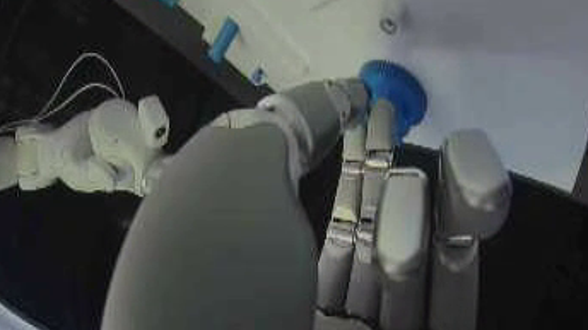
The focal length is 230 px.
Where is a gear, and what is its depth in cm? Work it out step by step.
Position in the image: (392, 93)
Endpoints: (379, 60), (415, 126)
Size in pixels = sqrt((415 - 379)**2 + (126 - 60)**2) = 75 px
Physical size ~ 5.5 cm
Depth = focal length * physical size / size in pixels = 230 * 5.5 / 75 = 16.9 cm
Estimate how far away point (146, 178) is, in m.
0.308
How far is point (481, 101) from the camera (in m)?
0.119
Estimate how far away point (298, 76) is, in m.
0.258
